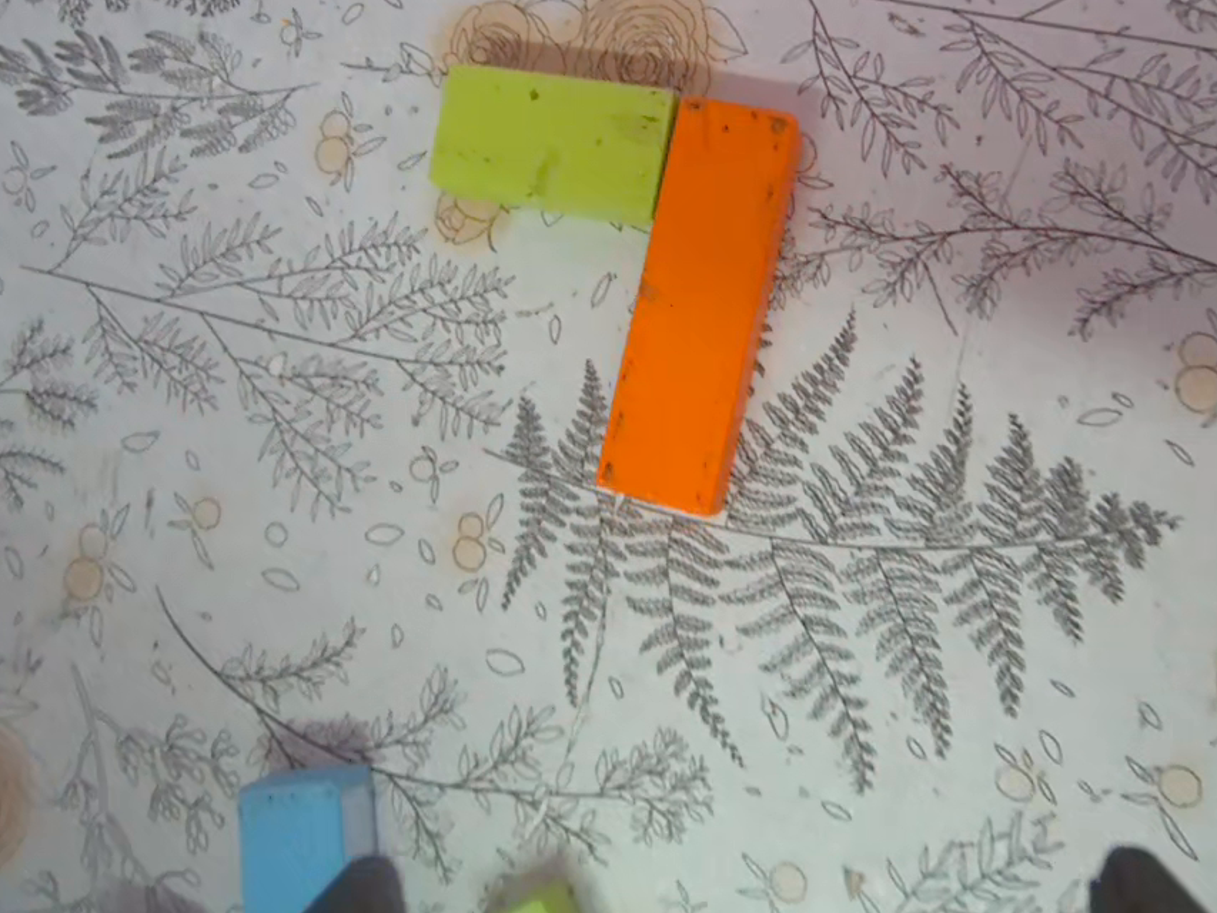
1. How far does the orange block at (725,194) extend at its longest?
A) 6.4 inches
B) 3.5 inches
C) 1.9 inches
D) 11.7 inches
B)
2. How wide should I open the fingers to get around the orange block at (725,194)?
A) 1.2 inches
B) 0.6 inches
A)
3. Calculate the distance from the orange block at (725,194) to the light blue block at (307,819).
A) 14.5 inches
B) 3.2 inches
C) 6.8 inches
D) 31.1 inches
C)
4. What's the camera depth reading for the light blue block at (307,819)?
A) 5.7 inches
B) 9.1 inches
B)
